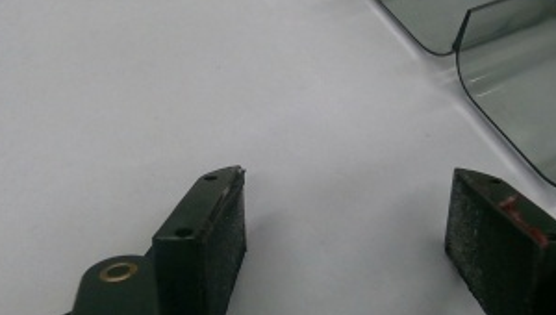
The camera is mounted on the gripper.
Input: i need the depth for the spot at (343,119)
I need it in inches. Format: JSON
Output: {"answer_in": 5.2}
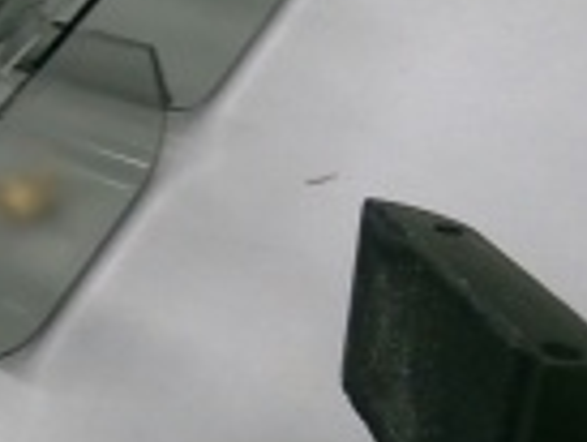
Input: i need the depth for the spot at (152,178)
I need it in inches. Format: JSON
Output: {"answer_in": 7.0}
